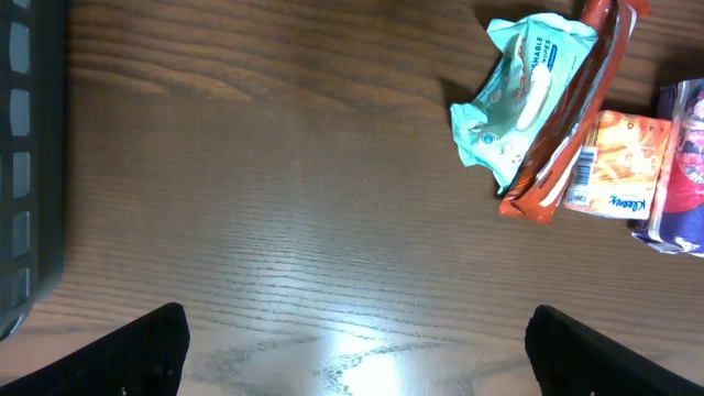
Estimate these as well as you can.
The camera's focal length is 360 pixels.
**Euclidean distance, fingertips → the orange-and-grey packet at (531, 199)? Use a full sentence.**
From the fingertips, the distance to the orange-and-grey packet at (531, 199) comes to 0.21m.

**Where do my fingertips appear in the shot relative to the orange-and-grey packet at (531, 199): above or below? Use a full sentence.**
In the shot, the fingertips are below the orange-and-grey packet at (531, 199).

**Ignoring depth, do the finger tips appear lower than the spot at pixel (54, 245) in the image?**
Yes.

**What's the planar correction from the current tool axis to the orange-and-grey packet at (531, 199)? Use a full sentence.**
It's 0.13m to the right and 0.04m down in the gripper's frame.

